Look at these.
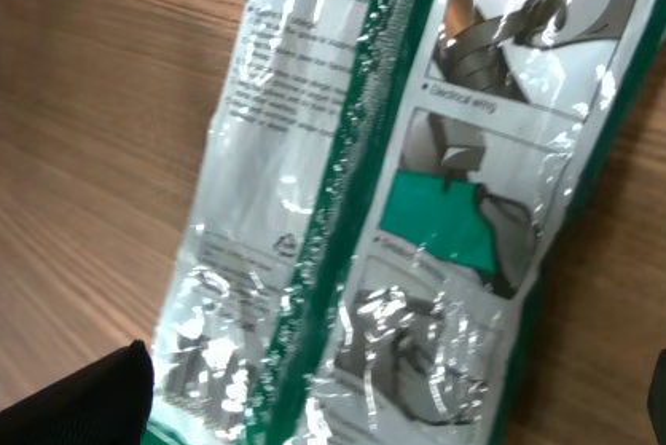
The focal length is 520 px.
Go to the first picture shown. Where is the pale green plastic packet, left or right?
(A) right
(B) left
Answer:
(A)
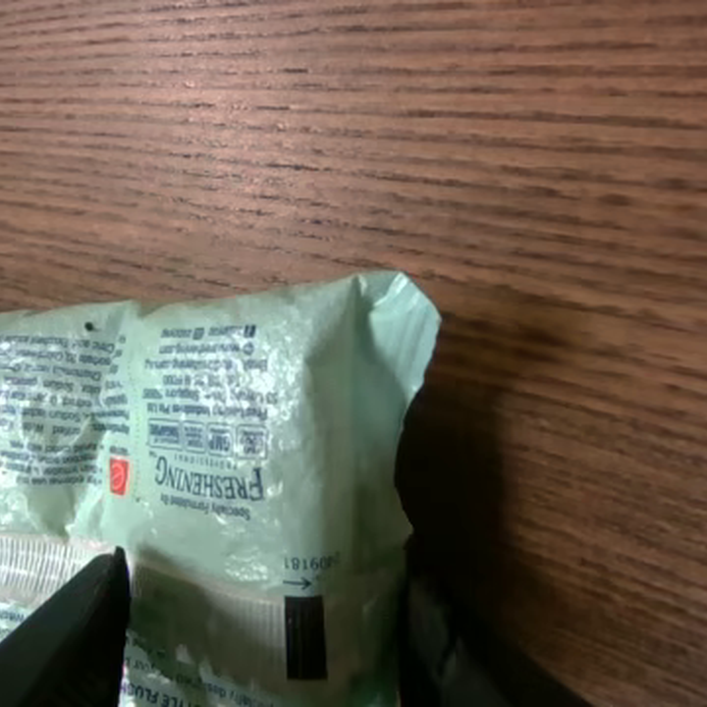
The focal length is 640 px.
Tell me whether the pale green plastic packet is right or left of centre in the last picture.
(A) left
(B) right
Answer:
(A)
